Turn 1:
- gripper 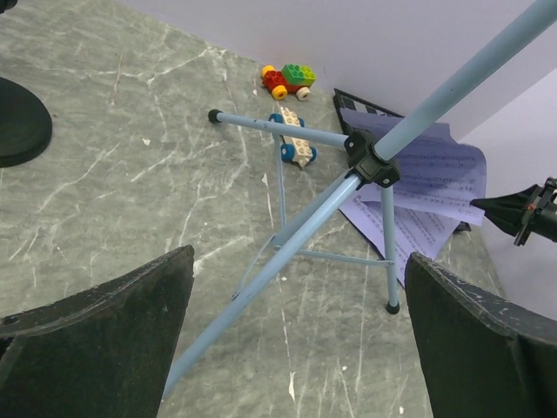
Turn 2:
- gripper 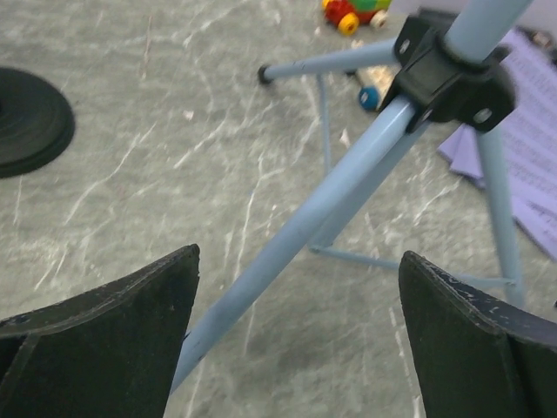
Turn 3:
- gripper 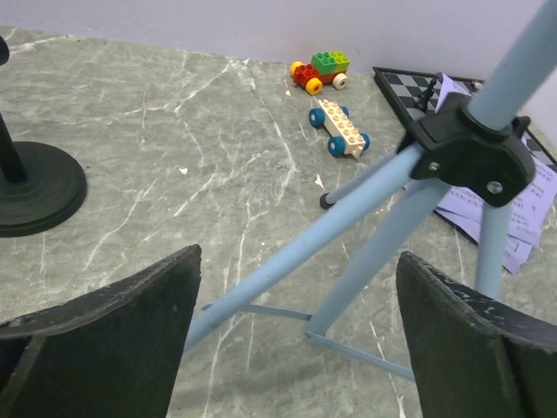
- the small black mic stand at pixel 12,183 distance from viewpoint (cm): 38.7
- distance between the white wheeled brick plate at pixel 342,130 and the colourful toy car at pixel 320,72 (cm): 14.6
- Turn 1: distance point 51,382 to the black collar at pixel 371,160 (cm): 29.3
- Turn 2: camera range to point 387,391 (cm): 30.9
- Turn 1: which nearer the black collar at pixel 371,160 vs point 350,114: black collar at pixel 371,160
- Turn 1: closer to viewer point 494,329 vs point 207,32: point 494,329
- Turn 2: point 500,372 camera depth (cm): 6.4
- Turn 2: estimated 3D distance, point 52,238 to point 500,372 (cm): 33.1
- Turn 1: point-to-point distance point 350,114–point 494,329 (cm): 73.9
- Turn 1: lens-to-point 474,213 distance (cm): 59.7
